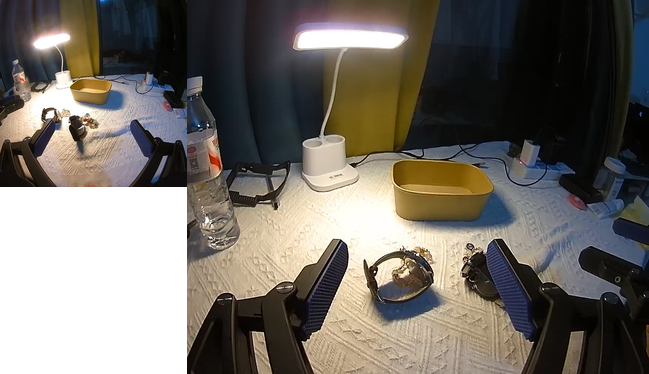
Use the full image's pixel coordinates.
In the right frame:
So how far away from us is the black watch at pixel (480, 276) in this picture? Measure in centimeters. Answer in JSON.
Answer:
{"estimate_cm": 23.8}
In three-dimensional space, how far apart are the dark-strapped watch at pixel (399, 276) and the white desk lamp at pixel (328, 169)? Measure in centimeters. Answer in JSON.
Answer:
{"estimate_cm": 26.8}
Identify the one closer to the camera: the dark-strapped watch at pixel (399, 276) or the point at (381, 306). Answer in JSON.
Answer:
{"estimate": "point at (381, 306)"}
